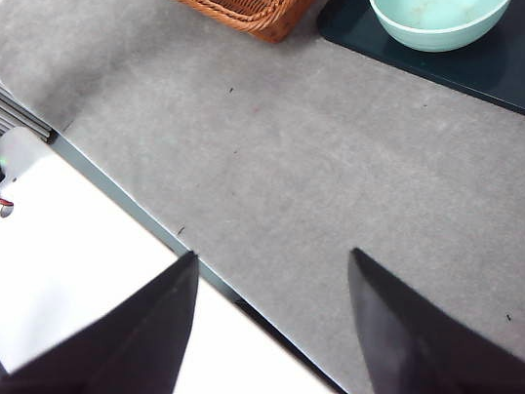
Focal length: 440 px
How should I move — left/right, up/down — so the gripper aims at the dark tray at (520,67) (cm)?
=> Right by 20.7 cm, then up by 0.9 cm
